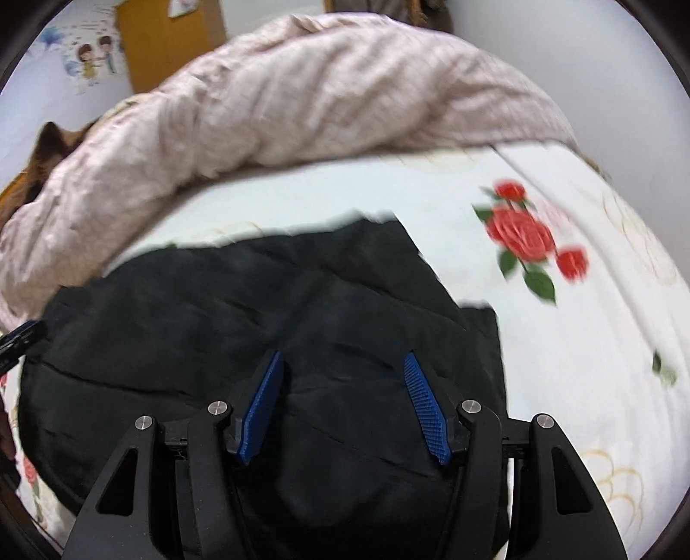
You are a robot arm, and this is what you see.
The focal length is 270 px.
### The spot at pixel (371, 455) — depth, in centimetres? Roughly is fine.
9 cm

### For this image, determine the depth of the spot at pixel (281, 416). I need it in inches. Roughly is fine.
4 in

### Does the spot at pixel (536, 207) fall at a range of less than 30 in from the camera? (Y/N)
Y

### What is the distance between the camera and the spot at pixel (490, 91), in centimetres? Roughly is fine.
30 cm

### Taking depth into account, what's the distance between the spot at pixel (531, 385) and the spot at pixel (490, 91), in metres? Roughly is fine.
0.45 m

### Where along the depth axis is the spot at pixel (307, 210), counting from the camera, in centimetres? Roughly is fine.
34 cm

